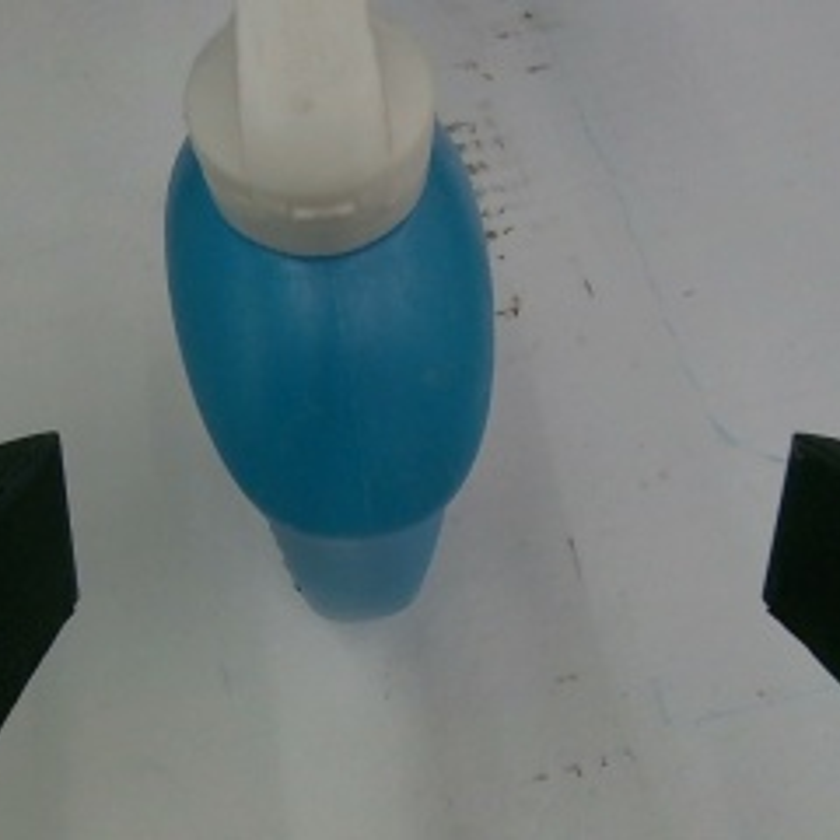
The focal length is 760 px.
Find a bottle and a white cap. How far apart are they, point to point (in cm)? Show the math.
Bottle: pixel (330, 299), depth ≈ 10.8 cm
White cap: pixel (309, 78), depth ≈ 9.2 cm
Offset in the image plane ≈ 2.4 cm
Depth offset = 10.8 - 9.2 = 1.6 cm
Straight-line distance = √(offset in the image plane² + depth offset²) = √(2.4² + 1.6²) = 2.9 cm
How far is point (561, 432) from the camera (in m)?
0.28
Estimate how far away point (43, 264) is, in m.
0.31
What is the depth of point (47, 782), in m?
0.24
